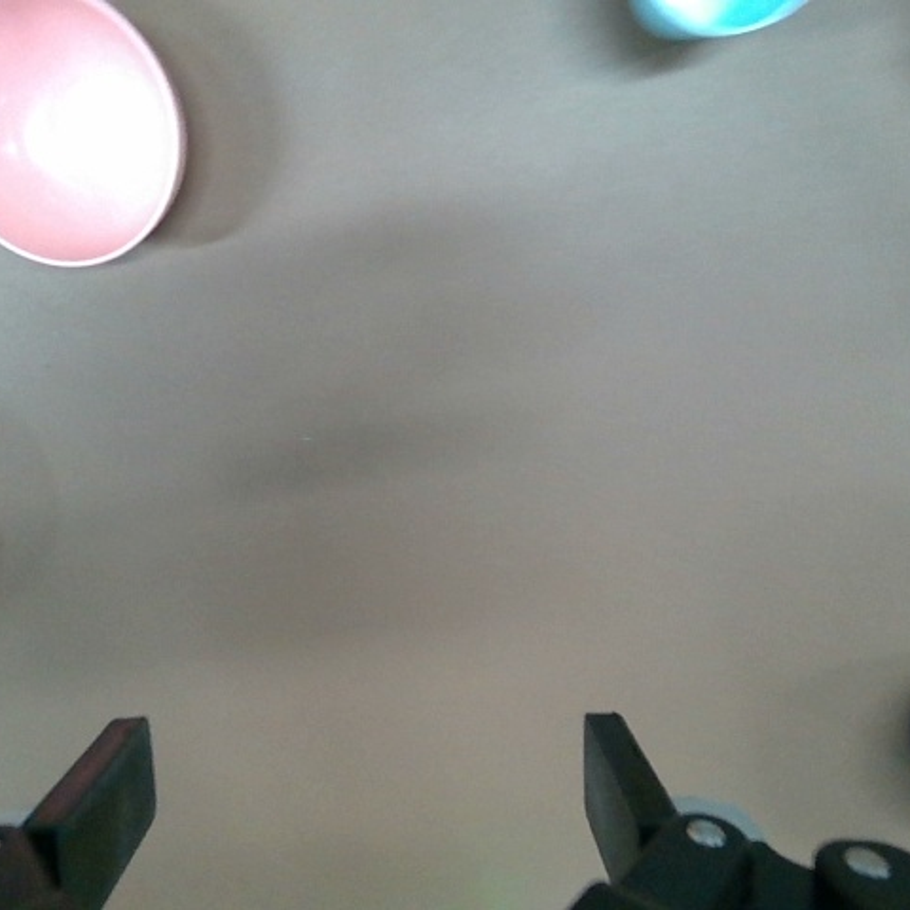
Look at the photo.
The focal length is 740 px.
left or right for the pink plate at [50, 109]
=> left
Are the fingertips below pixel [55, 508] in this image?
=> yes
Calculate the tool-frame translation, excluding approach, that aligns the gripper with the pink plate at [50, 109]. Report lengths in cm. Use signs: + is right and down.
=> (-19.8, -22.9)
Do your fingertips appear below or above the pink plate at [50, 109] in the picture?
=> below
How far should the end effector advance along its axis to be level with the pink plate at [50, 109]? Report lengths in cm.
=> 28.3
